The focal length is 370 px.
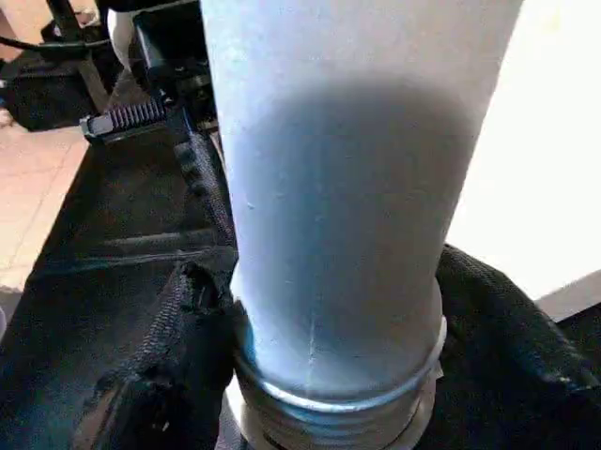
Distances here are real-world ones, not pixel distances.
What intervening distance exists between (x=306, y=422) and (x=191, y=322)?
0.115 feet

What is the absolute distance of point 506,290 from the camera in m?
0.075

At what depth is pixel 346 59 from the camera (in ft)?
0.132

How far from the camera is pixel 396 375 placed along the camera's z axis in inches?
3.01

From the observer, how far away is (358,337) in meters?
0.068

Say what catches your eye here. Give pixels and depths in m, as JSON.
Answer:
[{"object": "tube", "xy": [337, 217], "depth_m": 0.052}]

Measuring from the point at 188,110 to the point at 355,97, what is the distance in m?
0.136

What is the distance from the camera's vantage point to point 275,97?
0.045 m

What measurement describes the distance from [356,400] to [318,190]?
4.9cm

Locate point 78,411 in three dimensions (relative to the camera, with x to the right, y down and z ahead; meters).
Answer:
(-0.093, 0.077, 0.157)

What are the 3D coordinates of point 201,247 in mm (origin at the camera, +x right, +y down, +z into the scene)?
(-55, 11, 212)

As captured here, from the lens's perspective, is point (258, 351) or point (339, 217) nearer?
point (339, 217)

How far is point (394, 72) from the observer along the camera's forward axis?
0.041 m

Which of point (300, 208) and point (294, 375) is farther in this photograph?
point (294, 375)

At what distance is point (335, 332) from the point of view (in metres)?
0.066

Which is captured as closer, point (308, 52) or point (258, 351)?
point (308, 52)

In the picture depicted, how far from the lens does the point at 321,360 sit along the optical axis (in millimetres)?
71
